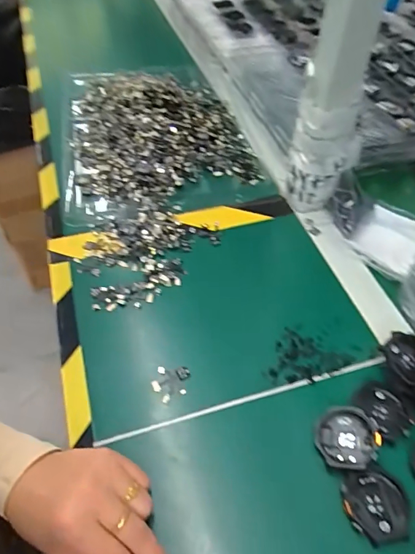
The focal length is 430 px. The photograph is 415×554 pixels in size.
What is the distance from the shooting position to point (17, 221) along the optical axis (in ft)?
4.20

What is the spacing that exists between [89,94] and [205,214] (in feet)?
1.13

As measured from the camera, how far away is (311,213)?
21.45 inches

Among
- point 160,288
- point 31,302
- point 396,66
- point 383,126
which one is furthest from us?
point 31,302

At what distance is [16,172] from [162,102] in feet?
2.21

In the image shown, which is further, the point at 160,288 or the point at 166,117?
the point at 166,117

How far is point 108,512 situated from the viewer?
284 mm

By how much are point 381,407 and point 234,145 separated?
40.9 cm

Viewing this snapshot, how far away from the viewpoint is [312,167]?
496mm

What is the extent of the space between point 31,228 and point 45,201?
79.1cm

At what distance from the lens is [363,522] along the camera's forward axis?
12.47 inches

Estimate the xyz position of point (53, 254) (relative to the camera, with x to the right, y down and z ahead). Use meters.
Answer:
(-0.177, -0.026, 0.493)

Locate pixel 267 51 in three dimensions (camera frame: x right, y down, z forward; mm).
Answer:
(107, -398, 758)

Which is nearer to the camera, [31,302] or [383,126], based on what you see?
[383,126]

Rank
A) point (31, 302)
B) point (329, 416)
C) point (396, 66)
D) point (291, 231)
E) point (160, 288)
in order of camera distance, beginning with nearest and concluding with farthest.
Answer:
point (329, 416) < point (160, 288) < point (291, 231) < point (396, 66) < point (31, 302)

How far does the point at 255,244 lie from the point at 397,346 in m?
0.20

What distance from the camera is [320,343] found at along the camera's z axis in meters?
0.42

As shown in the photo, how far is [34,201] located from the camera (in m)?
1.21

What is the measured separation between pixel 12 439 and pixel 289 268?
1.062 feet

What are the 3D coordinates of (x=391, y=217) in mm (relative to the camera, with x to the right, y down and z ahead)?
(241, -78, 563)

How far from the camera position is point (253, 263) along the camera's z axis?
0.50m

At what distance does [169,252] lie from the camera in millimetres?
492

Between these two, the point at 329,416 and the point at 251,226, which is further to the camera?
the point at 251,226
